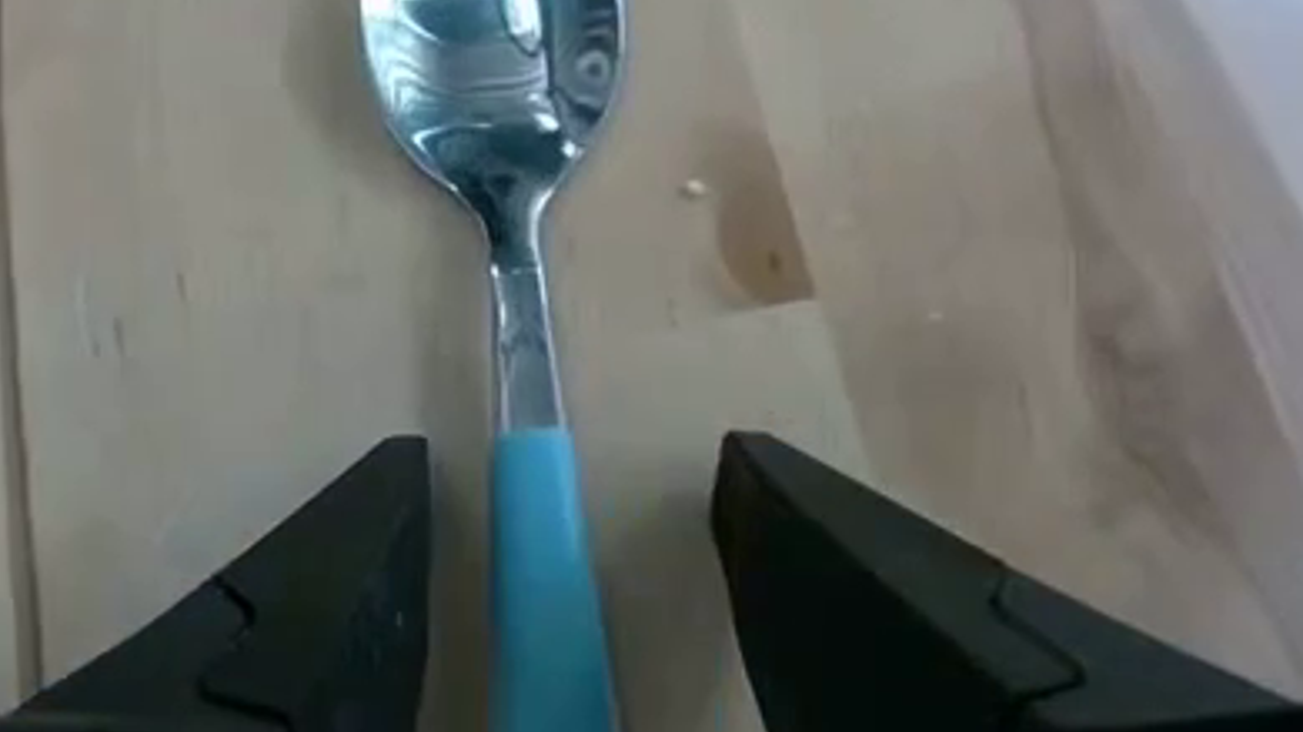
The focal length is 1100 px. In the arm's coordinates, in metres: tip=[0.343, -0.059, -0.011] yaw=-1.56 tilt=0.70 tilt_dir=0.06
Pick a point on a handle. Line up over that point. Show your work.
Handle: at (536, 653)
Where the gripper would land: (604, 501)
Gap right in the image ≈ -0.007 m
Gap up in the image ≈ -0.015 m
Image right, in the arm's axes = (cos(yaw), sin(yaw)) = (cos(-1.56), sin(-1.56)) = (0.011, -1.000)
Image up, in the arm's axes = (-sin(yaw), cos(yaw)) = (1.000, 0.011)
Move = gap right × image right + gap up × image up = -0.007 × (0.011, -1.000) + (-0.015) × (1.000, 0.011) = (-0.015, 0.007) m
Target = tip + move = (0.343, -0.059) + (-0.015, 0.007) = (0.328, -0.052) m
Length of the move = √((-0.015)² + 0.007²) = 0.017 m
Lined up before the move (within 0.02 m)? 0.017 < 0.02, so yes
